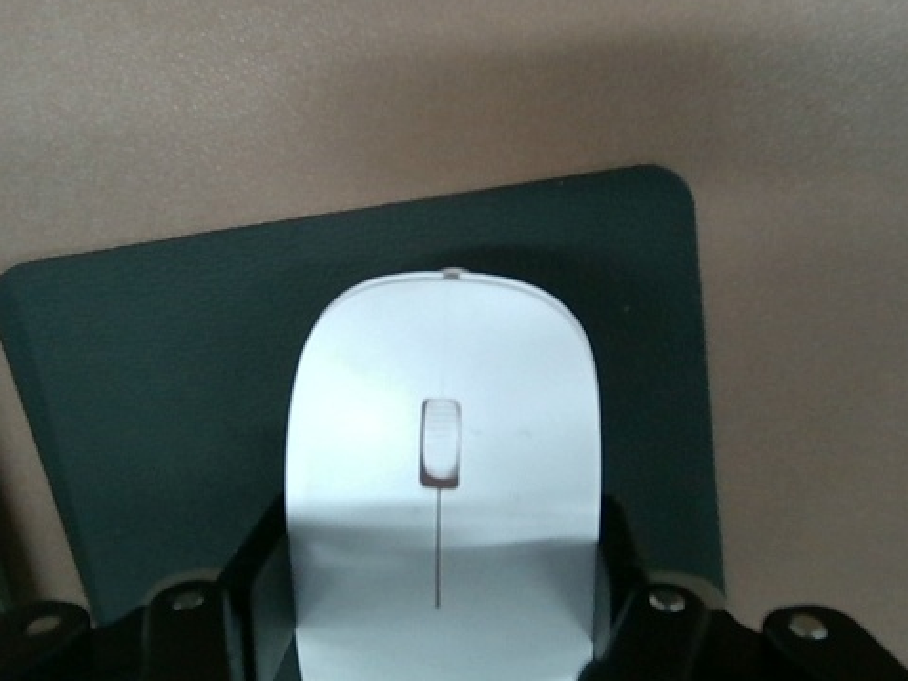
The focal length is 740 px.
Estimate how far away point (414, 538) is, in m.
0.130
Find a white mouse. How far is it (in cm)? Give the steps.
Pixel: (441, 487)
Endpoints: (285, 497), (599, 497)
Size in pixels = 599 - 285 = 314 px
Physical size: about 5.6 cm
Distance = focal length * physical size / size in pixels = 740 * 5.6 / 314 = 13.2 cm
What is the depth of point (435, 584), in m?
0.132
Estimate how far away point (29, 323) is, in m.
0.171
